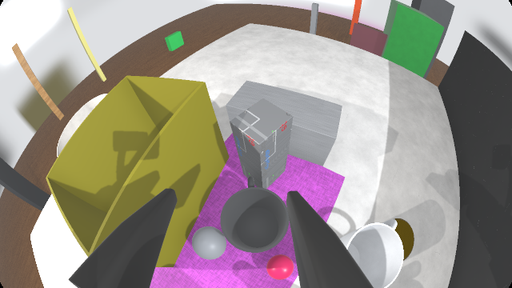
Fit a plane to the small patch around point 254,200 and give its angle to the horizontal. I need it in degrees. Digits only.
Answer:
83
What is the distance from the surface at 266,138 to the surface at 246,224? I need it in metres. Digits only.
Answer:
0.17
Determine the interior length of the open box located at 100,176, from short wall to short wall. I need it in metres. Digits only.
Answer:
0.25
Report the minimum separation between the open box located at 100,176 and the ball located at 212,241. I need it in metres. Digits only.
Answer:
0.02
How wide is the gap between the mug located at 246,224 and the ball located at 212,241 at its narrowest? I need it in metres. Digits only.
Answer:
0.01
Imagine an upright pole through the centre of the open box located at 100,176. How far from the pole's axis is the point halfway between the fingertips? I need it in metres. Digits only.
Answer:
0.21
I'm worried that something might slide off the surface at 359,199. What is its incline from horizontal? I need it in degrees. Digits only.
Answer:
0
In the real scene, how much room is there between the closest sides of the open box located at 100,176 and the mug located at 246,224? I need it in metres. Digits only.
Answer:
0.06
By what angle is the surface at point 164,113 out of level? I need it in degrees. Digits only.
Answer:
90
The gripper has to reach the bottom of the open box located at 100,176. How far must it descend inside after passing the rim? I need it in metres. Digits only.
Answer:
0.19
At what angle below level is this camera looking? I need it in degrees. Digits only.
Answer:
54
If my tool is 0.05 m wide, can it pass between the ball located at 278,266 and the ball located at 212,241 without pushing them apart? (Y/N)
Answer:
Y
